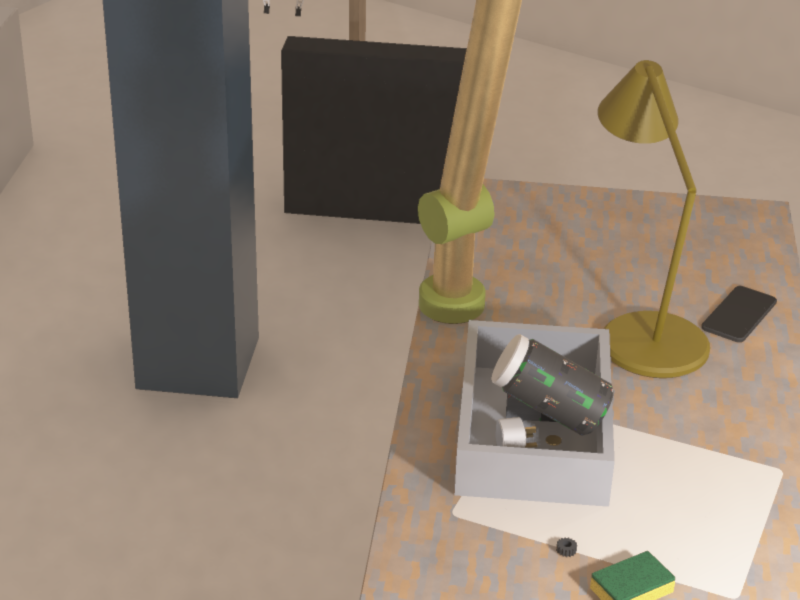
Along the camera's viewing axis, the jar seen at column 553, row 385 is 205 cm out.
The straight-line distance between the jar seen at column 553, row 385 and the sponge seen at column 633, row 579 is 28 cm.
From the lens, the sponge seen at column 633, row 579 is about 190 cm away.
